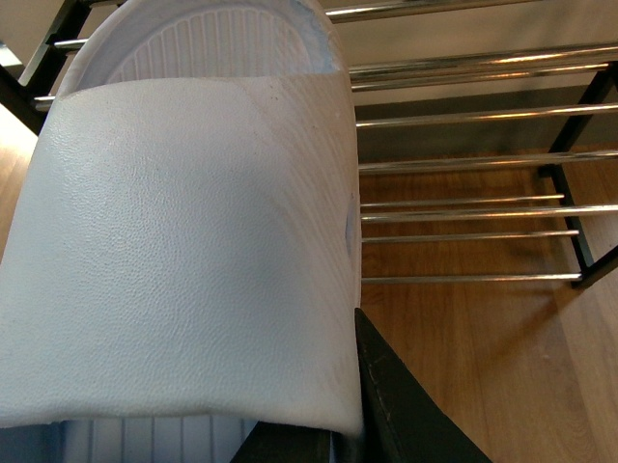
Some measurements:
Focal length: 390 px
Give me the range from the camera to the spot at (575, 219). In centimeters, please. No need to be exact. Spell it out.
Fifty-four centimetres.
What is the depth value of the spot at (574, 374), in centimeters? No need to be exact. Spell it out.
Forty-six centimetres.
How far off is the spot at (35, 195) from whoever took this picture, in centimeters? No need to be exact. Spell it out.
Eight centimetres.
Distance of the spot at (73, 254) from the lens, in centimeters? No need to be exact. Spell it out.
Seven centimetres.
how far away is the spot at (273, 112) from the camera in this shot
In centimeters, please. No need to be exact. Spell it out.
Eight centimetres.
